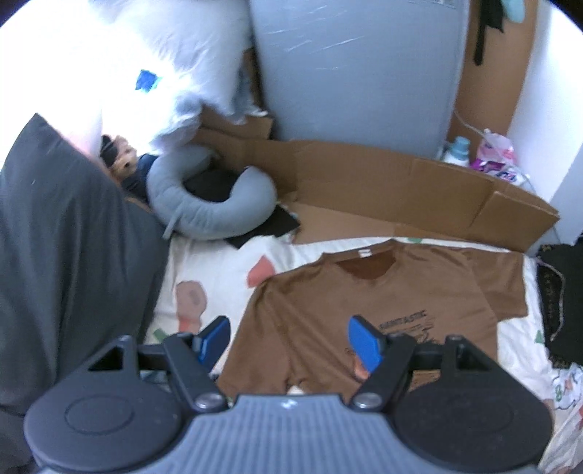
| range to pixel (x=298, y=106) (mm) | 543 |
| nearer the camera, pixel (x=275, y=81) or pixel (x=378, y=165) | pixel (x=275, y=81) |
| distance between pixel (x=461, y=84) and pixel (x=298, y=106) (mm) | 515 |
